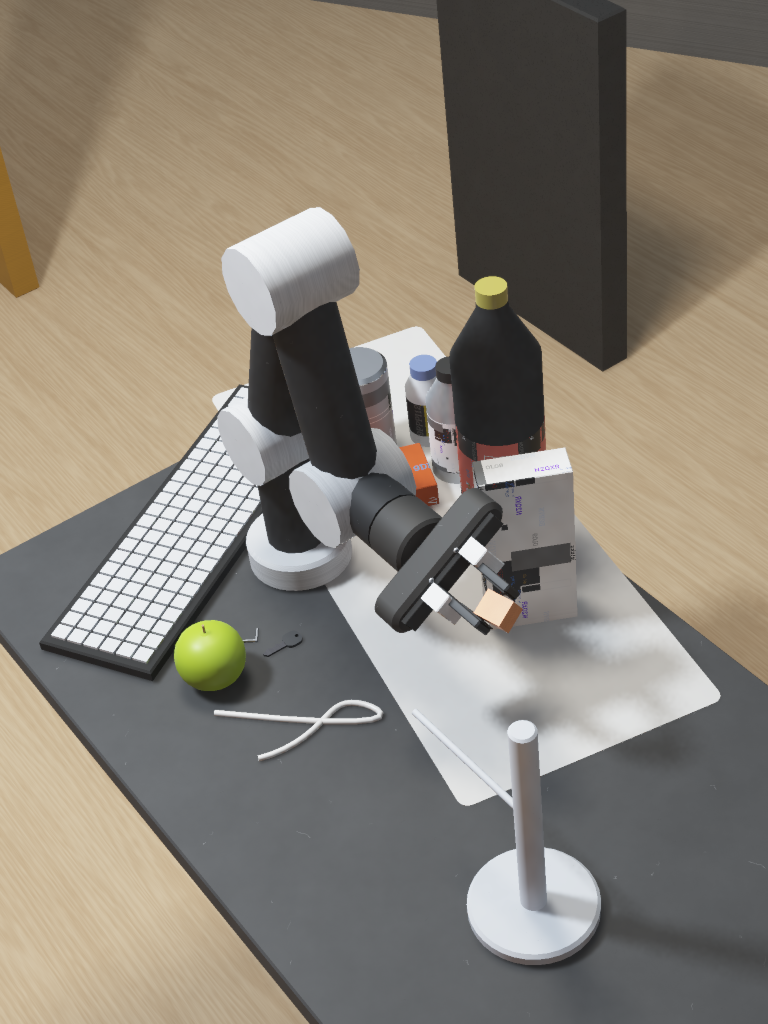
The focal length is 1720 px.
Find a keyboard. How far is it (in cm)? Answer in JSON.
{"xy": [163, 564], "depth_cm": 177.9}
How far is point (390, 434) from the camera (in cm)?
187.1
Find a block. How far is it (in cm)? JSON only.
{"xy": [498, 610], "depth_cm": 145.8}
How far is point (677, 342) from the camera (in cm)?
318.8
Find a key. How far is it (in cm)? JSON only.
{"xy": [286, 642], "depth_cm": 169.9}
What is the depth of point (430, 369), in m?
1.84
